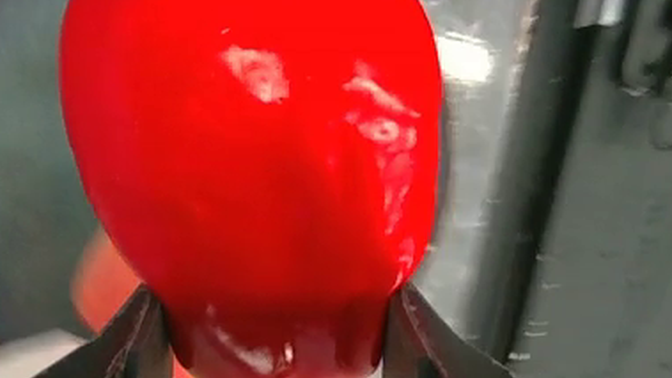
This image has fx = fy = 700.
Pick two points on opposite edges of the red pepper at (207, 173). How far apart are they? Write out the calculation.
Actual size ≈ 6.5 cm
Endpoints: (80, 173), (437, 173)
Size in pixels = 437 − 80 = 357 px
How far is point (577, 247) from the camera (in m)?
0.354
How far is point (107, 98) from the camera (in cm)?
11.4
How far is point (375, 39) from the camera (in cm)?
11.5
